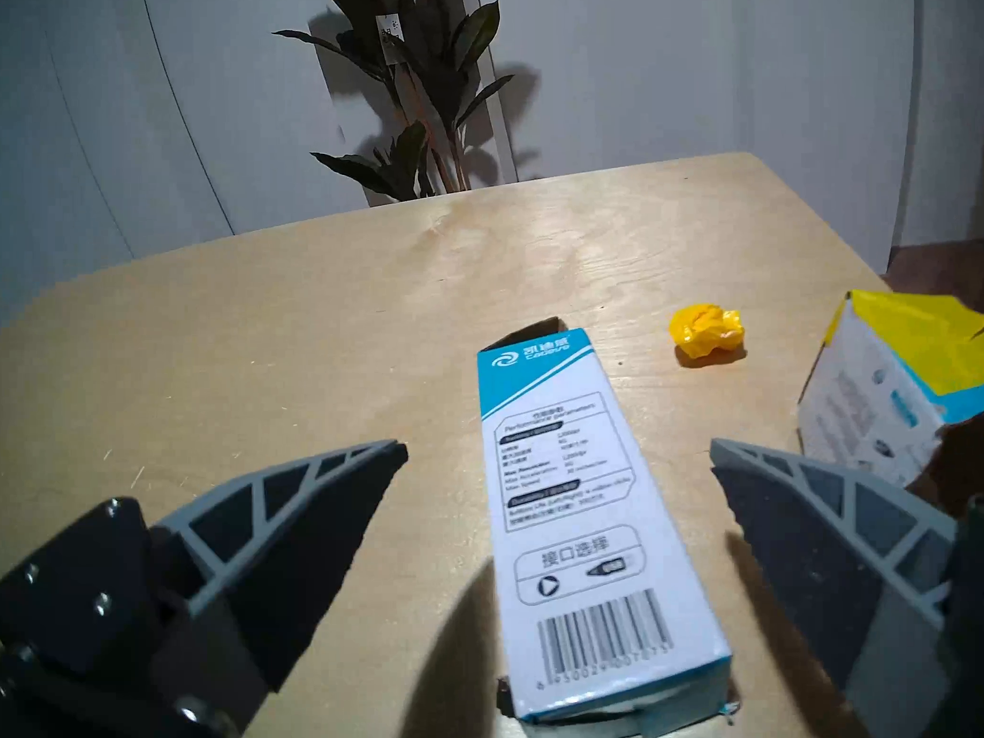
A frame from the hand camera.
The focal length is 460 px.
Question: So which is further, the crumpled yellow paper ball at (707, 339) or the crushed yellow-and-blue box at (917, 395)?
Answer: the crumpled yellow paper ball

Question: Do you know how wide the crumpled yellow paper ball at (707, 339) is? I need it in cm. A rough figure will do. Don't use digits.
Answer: three centimetres

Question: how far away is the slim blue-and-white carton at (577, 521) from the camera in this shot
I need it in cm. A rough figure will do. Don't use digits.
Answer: eleven centimetres

